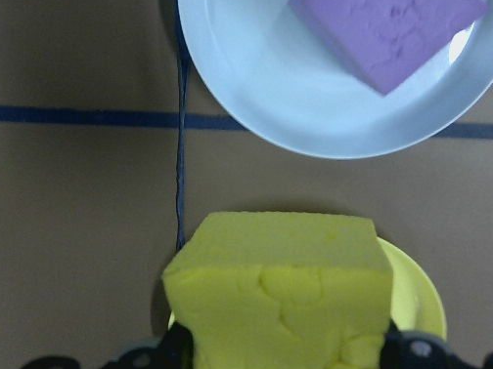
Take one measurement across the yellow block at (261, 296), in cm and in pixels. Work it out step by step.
Actual size ≈ 5.8 cm
Edges: (167, 296), (389, 296)
Apparent size = 389 - 167 = 222 px
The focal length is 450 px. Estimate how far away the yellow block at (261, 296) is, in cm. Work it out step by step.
Depth = focal length * actual size / apparent size = 450 * 5.8 / 222 = 11.8 cm
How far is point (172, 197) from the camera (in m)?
0.310
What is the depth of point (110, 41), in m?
0.277
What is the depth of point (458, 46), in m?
0.270
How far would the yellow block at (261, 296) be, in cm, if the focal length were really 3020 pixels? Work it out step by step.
Depth = focal length * actual size / apparent size = 3020 * 5.8 / 222 = 78.9 cm
